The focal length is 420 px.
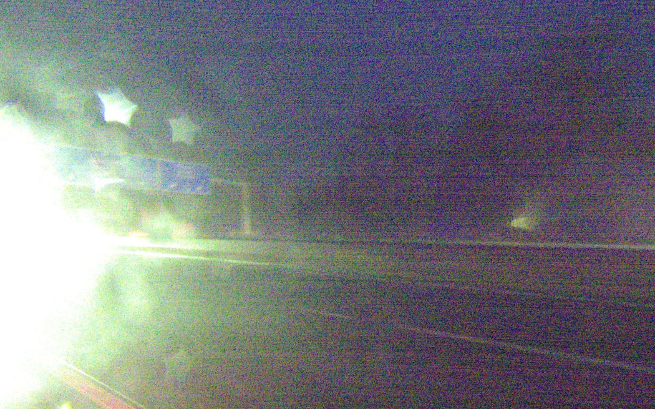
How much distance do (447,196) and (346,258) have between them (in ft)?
157

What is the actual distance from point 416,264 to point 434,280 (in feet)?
2.61

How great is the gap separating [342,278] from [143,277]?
18.3ft

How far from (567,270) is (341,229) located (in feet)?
160

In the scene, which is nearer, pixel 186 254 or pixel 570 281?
pixel 570 281

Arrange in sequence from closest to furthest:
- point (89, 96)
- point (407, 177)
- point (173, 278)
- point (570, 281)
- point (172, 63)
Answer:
point (172, 63) < point (89, 96) < point (570, 281) < point (173, 278) < point (407, 177)

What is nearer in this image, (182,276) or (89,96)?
(89,96)

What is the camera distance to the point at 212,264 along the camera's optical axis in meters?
14.9

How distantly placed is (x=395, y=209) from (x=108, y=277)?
40903 millimetres

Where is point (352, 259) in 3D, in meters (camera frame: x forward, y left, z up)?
(12.27, -0.72, -1.57)

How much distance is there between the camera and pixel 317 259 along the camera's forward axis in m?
13.1

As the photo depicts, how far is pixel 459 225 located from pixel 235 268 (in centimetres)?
4780

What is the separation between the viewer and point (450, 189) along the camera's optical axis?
5680cm

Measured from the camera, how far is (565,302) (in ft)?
24.5

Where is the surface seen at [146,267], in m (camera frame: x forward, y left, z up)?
(13.70, 6.12, -2.08)

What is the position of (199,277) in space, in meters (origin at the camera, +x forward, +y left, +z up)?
(11.06, 3.49, -1.93)

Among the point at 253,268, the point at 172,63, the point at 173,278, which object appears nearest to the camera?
the point at 172,63

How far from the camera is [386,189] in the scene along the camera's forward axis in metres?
53.1

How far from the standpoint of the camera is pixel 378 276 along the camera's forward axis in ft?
37.1

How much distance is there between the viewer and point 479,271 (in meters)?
10.0

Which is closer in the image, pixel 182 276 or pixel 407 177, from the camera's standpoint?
pixel 182 276

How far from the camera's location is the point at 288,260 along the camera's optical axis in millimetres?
13712

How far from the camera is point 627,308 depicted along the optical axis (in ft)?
23.2
